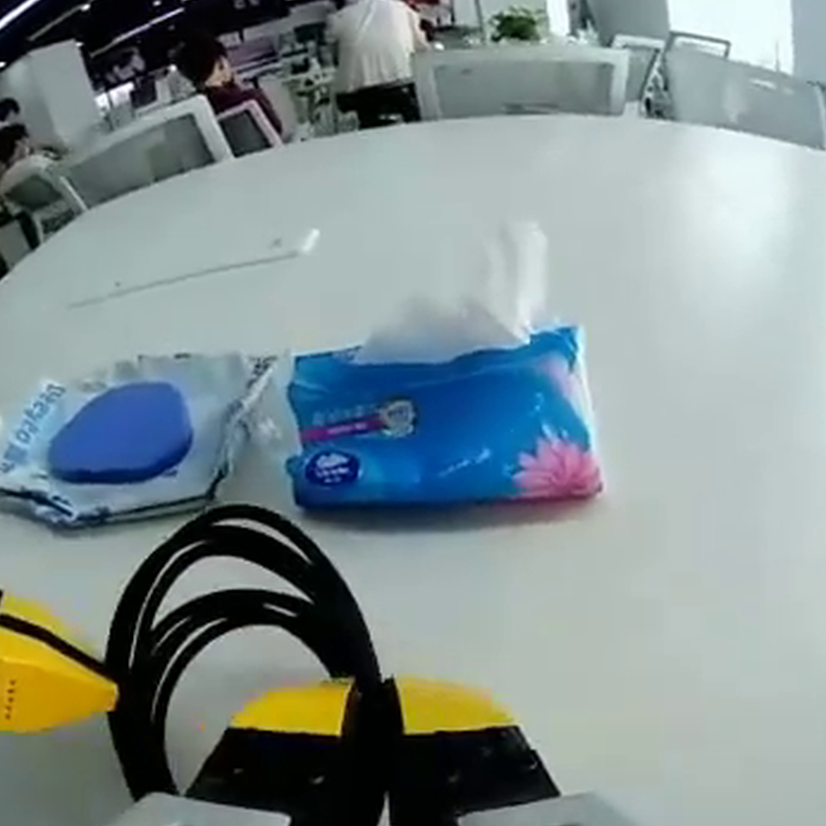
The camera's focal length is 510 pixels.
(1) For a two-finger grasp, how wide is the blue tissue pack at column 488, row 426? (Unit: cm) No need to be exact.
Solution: approx. 6 cm
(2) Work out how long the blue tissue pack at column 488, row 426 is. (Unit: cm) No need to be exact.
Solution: approx. 13 cm
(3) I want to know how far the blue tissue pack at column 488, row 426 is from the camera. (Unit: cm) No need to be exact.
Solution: approx. 20 cm
